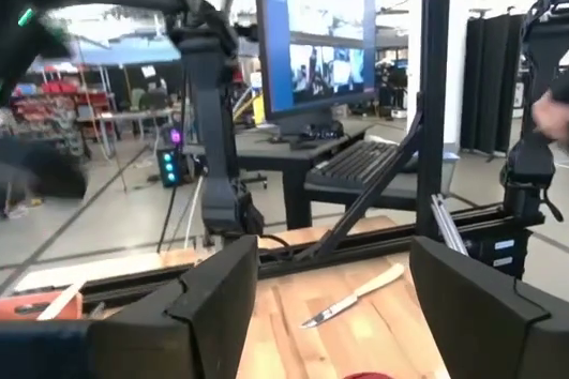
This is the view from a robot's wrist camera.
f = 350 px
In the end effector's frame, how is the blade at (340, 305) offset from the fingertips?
Right: 1.7 inches / down: 11.2 inches / forward: 13.1 inches.
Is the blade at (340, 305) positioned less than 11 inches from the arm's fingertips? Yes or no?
No.
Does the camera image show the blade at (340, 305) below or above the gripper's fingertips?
Below.
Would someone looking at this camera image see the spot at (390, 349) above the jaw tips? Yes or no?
No.
